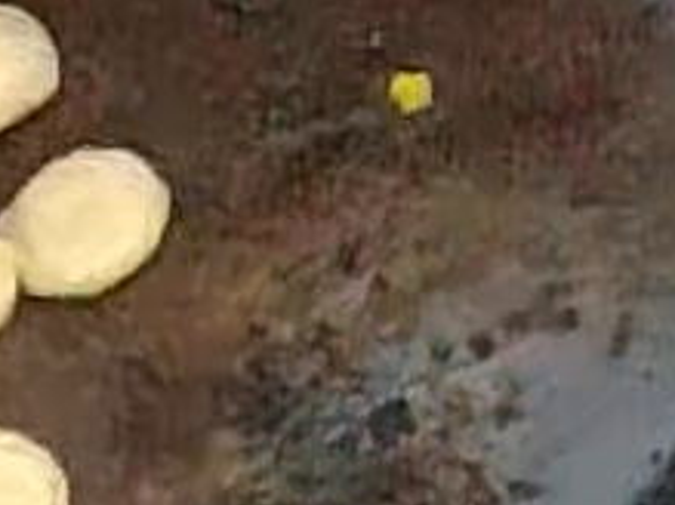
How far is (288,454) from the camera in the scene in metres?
0.774

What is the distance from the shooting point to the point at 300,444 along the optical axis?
2.540 feet

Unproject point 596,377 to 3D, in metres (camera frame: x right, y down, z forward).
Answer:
(0.097, 0.047, 0.773)

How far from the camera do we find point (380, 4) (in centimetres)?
102.9

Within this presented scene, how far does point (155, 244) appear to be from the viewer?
79.8cm

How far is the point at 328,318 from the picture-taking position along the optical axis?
800mm

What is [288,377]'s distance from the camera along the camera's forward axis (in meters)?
0.795

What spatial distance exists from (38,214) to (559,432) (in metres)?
0.213

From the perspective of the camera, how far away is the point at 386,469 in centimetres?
76.2

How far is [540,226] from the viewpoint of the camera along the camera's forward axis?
82.4 centimetres

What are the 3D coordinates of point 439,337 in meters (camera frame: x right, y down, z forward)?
(0.039, 0.033, 0.799)

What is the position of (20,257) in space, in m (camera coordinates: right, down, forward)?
(-0.120, 0.001, 0.811)

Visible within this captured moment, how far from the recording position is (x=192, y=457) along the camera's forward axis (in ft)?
2.574
